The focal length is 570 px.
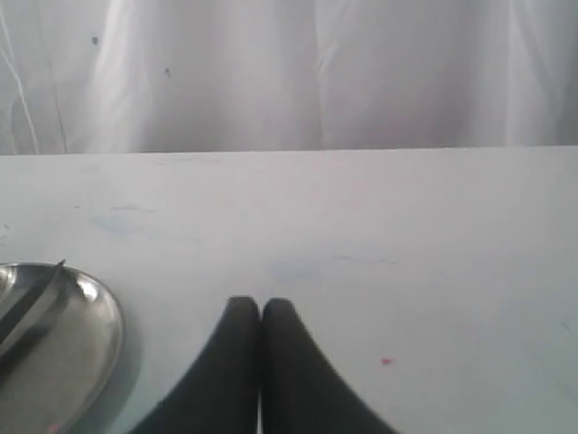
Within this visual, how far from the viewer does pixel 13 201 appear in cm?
62.4

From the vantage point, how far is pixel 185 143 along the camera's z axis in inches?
30.98

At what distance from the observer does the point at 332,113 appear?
0.742 meters

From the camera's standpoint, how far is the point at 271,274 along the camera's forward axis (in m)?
0.478

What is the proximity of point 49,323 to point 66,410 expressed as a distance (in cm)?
9.5

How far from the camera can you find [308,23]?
68.8 centimetres

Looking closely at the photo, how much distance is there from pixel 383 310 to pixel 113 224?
0.287m

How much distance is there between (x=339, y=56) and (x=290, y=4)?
3.42 inches

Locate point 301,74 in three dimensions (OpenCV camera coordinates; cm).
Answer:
(1.6, -18.1, 72.2)

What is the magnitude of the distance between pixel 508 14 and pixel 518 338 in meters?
0.412

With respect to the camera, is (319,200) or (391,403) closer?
(391,403)

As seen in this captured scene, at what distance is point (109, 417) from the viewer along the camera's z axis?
35.5cm

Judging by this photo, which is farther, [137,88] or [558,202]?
[137,88]

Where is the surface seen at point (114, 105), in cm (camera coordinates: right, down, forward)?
(-24.0, -15.4, 76.9)

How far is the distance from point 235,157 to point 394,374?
15.32 inches

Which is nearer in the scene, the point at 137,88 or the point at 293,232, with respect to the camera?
the point at 293,232

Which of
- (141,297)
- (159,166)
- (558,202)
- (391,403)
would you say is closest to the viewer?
(391,403)

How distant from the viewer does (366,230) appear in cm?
53.1

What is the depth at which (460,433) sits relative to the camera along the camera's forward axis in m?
0.335

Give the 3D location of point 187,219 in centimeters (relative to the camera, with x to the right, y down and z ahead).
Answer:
(-10.1, 0.3, 56.6)

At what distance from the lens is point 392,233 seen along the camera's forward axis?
0.524 m

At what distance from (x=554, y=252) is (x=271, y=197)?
10.41 inches

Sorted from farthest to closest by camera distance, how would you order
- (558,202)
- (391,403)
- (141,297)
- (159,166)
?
(159,166), (558,202), (141,297), (391,403)
